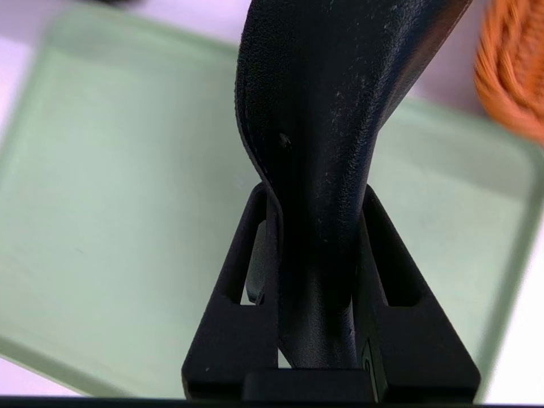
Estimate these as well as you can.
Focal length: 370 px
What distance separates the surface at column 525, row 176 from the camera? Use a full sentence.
Along the camera's viewing axis, the surface at column 525, row 176 is 24.6 centimeters out.
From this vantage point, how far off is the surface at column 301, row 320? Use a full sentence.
Relative to the camera, the surface at column 301, row 320 sits at a depth of 9.9 centimeters.
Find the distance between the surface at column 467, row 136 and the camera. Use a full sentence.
In this image, the depth of the surface at column 467, row 136 is roughly 25.1 centimeters.
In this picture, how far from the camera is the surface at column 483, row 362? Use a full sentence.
The distance from the camera to the surface at column 483, row 362 is 23.5 centimeters.
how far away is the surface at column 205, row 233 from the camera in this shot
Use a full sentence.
From where the picture was taken, the surface at column 205, row 233 is about 26.8 centimeters away.
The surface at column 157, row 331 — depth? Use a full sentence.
The distance from the camera to the surface at column 157, row 331 is 26.4 centimeters.
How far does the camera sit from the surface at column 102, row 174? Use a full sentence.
The distance between the lens and the surface at column 102, row 174 is 28.4 centimeters.
